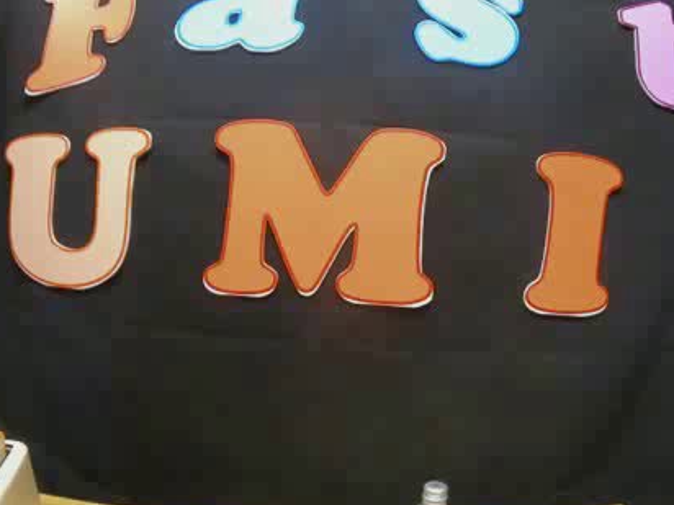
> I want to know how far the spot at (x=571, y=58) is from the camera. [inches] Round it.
32
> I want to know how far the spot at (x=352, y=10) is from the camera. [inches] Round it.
32
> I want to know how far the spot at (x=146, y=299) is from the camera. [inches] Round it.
33
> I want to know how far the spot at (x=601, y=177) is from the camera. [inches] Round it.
32
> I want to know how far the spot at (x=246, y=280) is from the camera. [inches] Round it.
32
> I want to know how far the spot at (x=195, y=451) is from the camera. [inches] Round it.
33
